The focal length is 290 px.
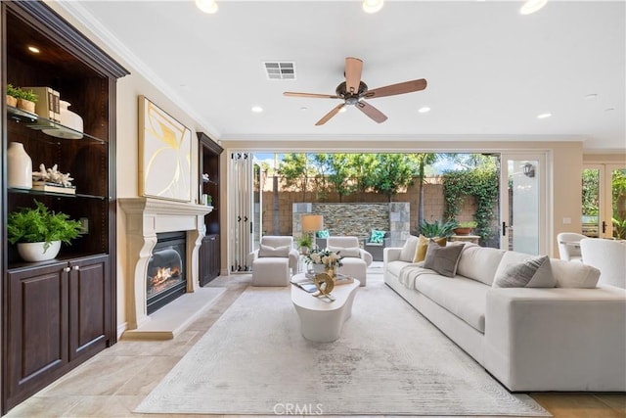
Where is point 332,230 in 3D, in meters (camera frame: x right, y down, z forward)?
(0.50, 0.56, 7.48)

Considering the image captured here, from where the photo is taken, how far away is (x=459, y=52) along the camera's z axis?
8.73ft

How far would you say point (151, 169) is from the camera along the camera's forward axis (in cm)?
305

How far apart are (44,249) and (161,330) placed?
121 centimetres

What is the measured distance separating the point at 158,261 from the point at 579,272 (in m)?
3.94

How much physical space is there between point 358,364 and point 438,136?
4.63 m

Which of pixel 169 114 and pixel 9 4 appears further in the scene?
pixel 169 114

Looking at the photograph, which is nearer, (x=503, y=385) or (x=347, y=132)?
(x=503, y=385)

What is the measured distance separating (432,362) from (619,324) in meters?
1.15

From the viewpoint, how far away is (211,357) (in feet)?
7.36

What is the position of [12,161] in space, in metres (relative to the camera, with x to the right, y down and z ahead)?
(-1.81, -0.29, 1.73)

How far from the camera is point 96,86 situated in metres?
2.44

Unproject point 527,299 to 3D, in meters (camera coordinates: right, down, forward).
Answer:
(1.34, 0.56, 1.79)

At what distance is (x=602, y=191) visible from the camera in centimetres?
635

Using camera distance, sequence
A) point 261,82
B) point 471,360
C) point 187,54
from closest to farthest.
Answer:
point 471,360 < point 187,54 < point 261,82

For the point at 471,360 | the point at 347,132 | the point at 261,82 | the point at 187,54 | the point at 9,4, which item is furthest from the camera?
the point at 347,132

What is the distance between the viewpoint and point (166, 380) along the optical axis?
1951 mm

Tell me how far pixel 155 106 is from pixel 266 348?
9.00ft

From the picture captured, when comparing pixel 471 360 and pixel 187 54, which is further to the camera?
pixel 187 54

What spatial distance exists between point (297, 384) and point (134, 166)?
2.50 m

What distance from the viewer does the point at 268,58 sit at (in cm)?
276

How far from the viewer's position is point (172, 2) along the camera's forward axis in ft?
6.71

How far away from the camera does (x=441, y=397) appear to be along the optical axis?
177 centimetres
